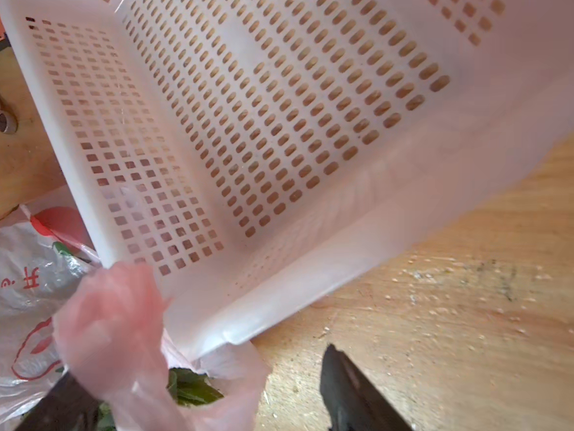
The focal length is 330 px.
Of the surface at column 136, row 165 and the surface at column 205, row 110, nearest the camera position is the surface at column 136, row 165.
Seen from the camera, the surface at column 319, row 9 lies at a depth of 24.2 cm.
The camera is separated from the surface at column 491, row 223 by 22.5 cm.
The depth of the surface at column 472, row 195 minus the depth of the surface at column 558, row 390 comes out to -9.1 cm.
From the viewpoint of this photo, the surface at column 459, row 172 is 13.3 cm away.
